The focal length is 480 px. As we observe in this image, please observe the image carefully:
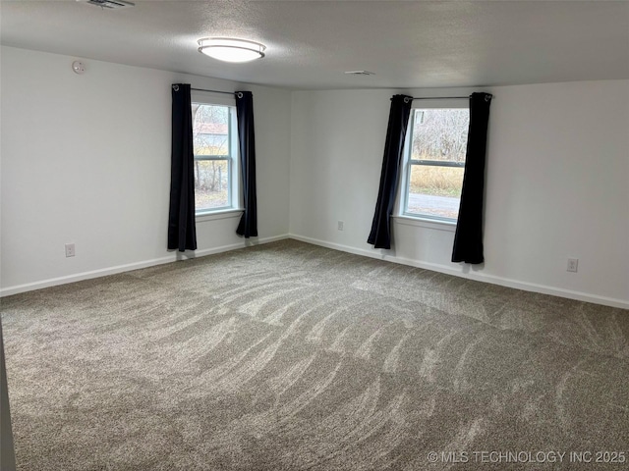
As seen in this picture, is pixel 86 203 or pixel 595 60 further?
pixel 86 203

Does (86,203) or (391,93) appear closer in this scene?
(86,203)

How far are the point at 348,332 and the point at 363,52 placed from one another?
6.86ft

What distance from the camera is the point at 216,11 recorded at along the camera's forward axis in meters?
2.37

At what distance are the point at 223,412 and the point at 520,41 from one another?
2678 millimetres

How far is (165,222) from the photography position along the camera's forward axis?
5.38 metres

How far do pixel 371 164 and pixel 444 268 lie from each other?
1580mm

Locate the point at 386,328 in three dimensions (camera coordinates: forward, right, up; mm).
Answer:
(3879, 588, -756)

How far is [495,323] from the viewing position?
159 inches

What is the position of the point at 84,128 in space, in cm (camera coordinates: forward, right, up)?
(451, -218, 102)

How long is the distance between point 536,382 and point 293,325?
5.88 feet

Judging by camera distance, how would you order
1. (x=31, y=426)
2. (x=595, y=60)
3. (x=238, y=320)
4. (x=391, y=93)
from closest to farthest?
(x=31, y=426), (x=595, y=60), (x=238, y=320), (x=391, y=93)

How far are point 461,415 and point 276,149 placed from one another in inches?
184

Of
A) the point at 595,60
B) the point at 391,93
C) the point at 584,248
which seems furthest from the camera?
the point at 391,93

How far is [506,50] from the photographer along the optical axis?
299 cm

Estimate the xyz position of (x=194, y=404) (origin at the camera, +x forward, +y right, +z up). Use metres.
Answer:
(2.70, -0.68, -0.96)

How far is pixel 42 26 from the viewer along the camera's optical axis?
2986 mm

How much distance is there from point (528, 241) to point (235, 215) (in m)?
3.48

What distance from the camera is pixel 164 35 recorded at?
10.1 feet

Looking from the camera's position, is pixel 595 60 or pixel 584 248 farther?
pixel 584 248

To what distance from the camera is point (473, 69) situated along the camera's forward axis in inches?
150

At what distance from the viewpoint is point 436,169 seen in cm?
554

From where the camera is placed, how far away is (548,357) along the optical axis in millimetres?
3453
